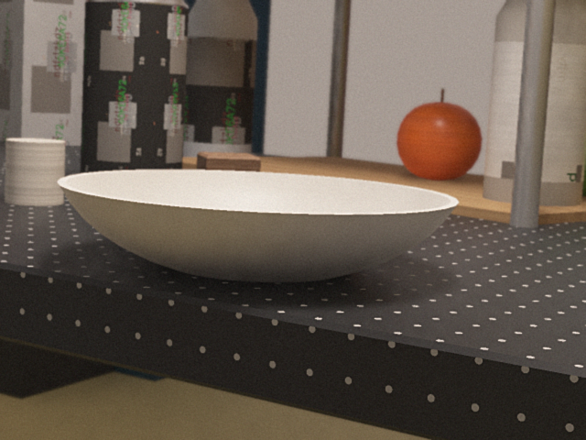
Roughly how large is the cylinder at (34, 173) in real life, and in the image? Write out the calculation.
Physical size ≈ 3.6 cm
Edge pixels: (34, 205), (35, 139)
Size in the image = √((35 - 34)² + (205 - 139)²) = 66 px
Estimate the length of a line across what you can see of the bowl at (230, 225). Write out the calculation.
Physical size ≈ 12.7 cm
Edge pixels: (83, 218), (428, 235)
Size in the image = √((428 - 83)² + (235 - 218)²) = 345 px
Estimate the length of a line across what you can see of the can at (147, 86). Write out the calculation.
Physical size ≈ 6.4 cm
Edge pixels: (82, 85), (184, 88)
Size in the image = √((184 - 82)² + (88 - 85)²) = 102 px
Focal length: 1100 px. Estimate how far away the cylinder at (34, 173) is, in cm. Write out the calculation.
Depth = focal length · physical size / size in the image = 1100 · 3.6 / 66 = 60.0 cm
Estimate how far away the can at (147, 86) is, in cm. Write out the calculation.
Depth = focal length · physical size / size in the image = 1100 · 6.4 / 102 = 69.0 cm
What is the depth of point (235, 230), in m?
0.365
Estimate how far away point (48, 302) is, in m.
0.405
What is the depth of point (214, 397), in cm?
281.0
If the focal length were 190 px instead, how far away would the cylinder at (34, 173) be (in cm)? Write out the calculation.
Depth = focal length · physical size / size in the image = 190 · 3.6 / 66 = 10.4 cm
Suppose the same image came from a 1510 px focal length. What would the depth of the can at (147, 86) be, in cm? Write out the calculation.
Depth = focal length · physical size / size in the image = 1510 · 6.4 / 102 = 94.7 cm
